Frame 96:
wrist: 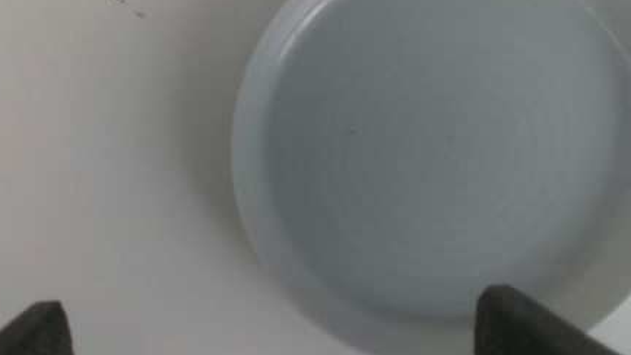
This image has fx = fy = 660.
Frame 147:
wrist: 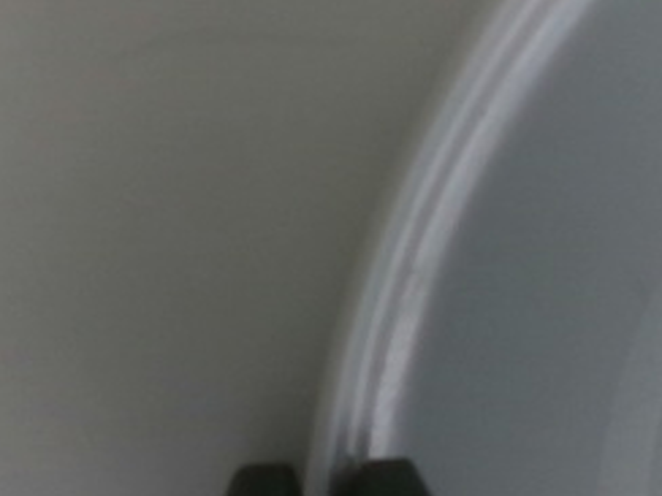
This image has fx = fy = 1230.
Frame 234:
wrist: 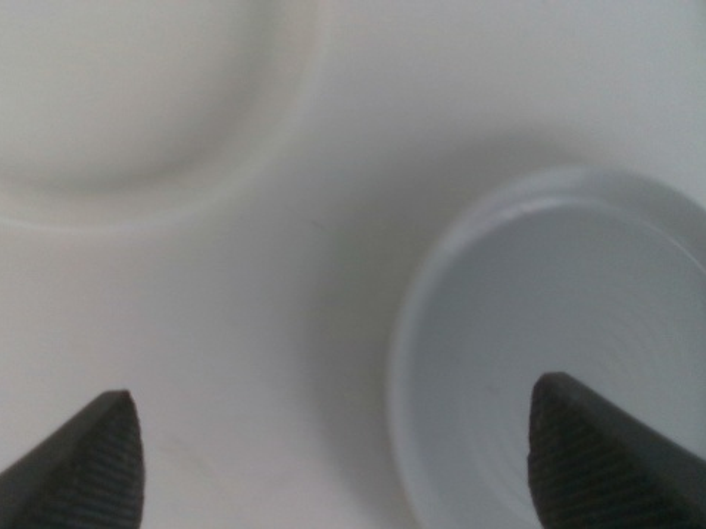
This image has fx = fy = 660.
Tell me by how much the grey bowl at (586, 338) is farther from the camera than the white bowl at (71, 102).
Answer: The gap is 1.8 inches.
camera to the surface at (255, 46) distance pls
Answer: Its depth is about 10.1 inches.
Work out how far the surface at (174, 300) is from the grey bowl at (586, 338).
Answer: About 6.6 inches apart.
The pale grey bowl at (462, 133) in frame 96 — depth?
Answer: Maybe 10.9 inches.
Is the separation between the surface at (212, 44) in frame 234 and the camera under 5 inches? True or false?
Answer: False
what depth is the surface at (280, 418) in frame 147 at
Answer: Roughly 4.5 inches from the viewpoint.
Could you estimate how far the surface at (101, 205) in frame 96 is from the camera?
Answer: 10.8 inches.
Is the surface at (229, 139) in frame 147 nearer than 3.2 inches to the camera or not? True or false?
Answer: False
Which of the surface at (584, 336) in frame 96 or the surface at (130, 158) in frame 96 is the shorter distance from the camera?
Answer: The surface at (584, 336) in frame 96, it seems.
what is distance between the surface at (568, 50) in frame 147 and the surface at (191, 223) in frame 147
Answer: It comes to 1.5 inches.
